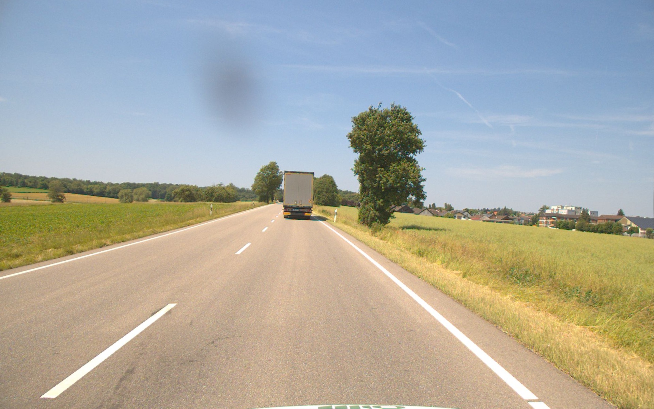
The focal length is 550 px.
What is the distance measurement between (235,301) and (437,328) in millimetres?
3270

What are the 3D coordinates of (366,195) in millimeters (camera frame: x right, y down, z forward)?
(2882, -482, 46571)

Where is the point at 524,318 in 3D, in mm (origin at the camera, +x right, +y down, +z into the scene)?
(2513, 1456, 7192)

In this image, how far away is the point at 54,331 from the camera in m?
6.47

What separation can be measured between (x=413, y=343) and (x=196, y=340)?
2400 mm

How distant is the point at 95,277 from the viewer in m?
10.9

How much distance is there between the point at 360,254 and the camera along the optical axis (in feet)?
54.9

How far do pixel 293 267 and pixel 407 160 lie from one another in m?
30.7

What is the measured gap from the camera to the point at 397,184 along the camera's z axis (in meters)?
41.3

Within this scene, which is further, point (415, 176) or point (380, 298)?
point (415, 176)

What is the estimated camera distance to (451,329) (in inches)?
266

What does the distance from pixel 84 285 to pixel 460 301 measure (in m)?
6.61

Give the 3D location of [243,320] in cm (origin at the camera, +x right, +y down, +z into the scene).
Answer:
(-116, 148, 713)

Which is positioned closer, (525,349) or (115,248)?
(525,349)

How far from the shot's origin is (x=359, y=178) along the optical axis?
44.8 meters

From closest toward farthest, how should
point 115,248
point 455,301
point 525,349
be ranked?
point 525,349
point 455,301
point 115,248

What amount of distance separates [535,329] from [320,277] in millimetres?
5351

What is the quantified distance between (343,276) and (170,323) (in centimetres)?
512

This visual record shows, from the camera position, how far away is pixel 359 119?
44.3 m

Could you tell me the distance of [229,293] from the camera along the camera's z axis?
30.5ft

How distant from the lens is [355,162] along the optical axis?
48953 millimetres

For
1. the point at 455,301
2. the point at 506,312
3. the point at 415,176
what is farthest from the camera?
the point at 415,176
